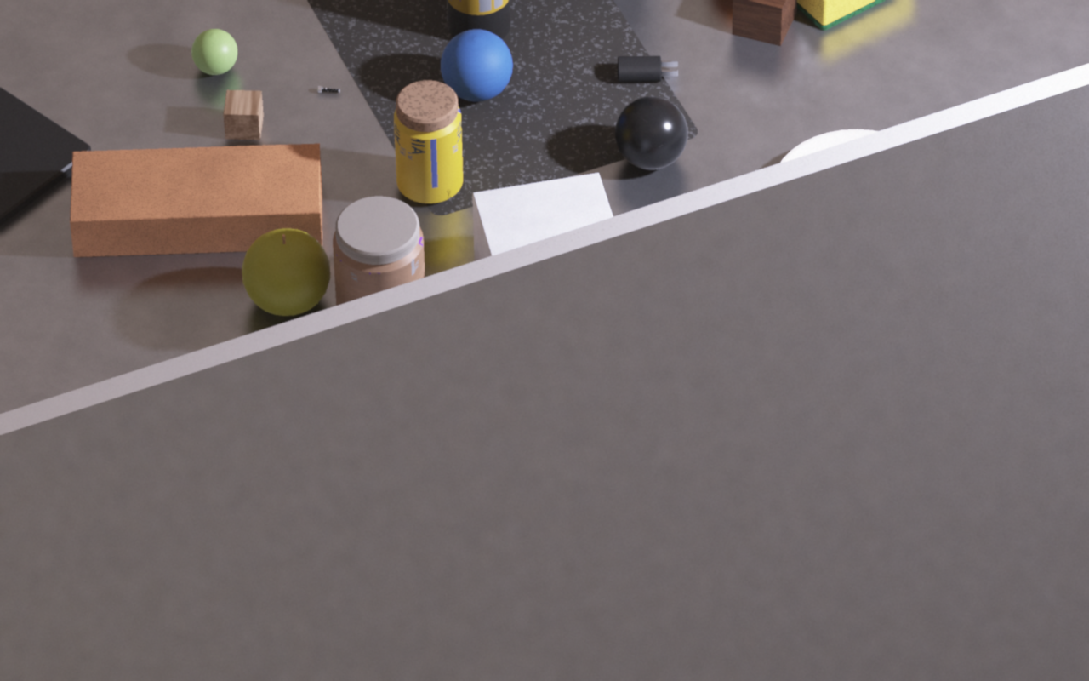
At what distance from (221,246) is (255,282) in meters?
0.103

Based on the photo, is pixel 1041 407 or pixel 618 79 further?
pixel 618 79

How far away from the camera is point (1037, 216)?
12.422ft

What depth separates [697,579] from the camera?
392.9cm

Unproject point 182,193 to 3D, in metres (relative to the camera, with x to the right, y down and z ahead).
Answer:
(-0.325, -0.132, 4.198)

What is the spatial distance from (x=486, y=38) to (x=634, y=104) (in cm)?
15.9

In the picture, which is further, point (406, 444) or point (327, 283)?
point (327, 283)

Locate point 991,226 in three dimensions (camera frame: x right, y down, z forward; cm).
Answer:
(36.1, -9.2, 377.0)

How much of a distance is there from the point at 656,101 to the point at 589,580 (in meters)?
0.566

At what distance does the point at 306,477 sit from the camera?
142.85 inches

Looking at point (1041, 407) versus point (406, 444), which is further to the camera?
point (1041, 407)

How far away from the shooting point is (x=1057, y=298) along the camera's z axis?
3.871 m

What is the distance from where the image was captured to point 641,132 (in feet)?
13.890

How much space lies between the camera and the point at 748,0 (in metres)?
4.366

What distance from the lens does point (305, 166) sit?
422.1 centimetres

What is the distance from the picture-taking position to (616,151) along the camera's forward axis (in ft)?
14.097

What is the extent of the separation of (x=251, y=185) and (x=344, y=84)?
0.200 metres
